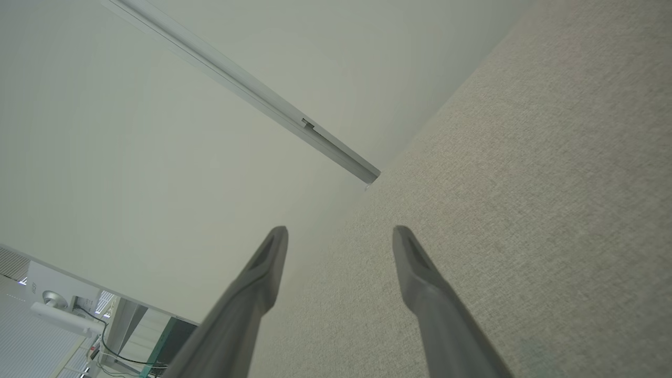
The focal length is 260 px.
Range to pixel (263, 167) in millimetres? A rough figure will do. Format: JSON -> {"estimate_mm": 742}
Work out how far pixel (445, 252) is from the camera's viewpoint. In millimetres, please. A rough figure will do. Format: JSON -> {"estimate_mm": 212}
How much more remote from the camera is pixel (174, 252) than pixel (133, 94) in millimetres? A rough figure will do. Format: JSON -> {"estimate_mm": 275}
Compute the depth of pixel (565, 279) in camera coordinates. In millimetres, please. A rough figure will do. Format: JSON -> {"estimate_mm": 136}
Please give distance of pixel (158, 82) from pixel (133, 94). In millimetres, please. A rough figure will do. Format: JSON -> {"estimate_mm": 78}
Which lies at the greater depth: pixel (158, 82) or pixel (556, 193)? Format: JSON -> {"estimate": "pixel (158, 82)"}
